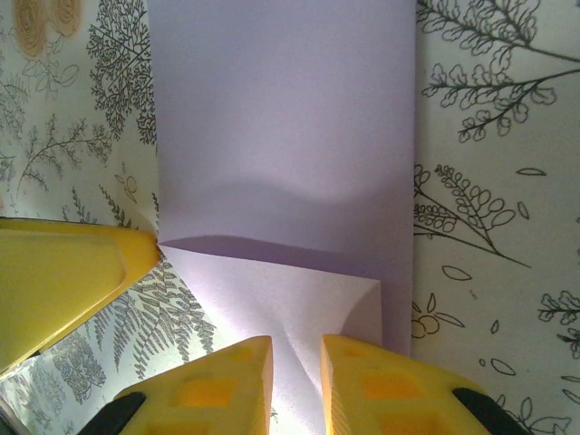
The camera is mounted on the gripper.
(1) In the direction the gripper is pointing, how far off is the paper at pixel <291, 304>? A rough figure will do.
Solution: To be level with the paper at pixel <291, 304>, the gripper must still advance 0.02 m.
